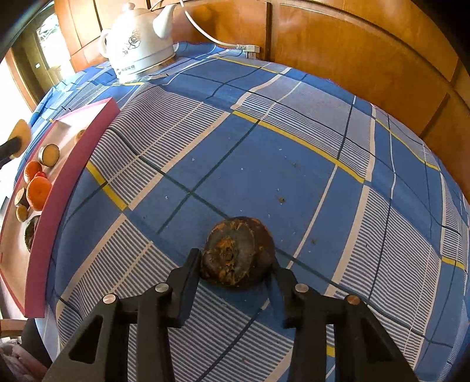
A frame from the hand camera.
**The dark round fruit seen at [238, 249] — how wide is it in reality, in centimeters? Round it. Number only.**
4

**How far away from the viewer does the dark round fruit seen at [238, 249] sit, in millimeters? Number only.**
96

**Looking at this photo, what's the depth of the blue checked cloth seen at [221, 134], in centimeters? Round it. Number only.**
18

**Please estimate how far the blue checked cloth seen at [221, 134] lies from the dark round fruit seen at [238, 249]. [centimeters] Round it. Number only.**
13

